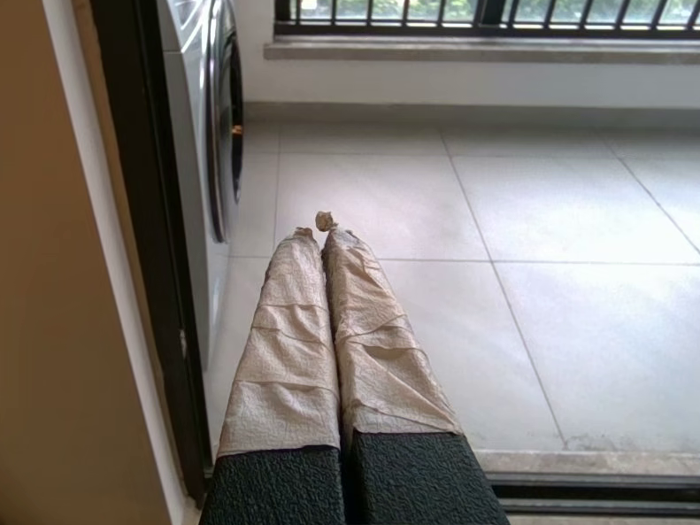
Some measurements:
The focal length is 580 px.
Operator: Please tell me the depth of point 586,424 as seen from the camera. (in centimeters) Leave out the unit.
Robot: 123.5
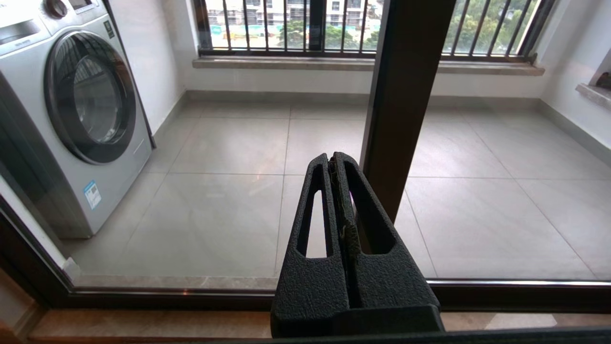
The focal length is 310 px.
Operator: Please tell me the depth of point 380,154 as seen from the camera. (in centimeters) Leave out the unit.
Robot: 61.9
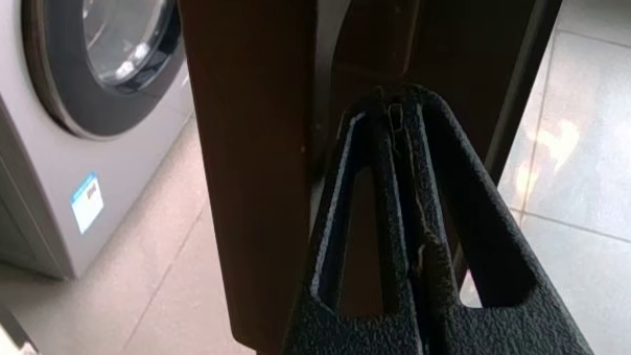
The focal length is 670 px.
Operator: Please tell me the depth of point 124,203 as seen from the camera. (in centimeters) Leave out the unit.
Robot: 124.8
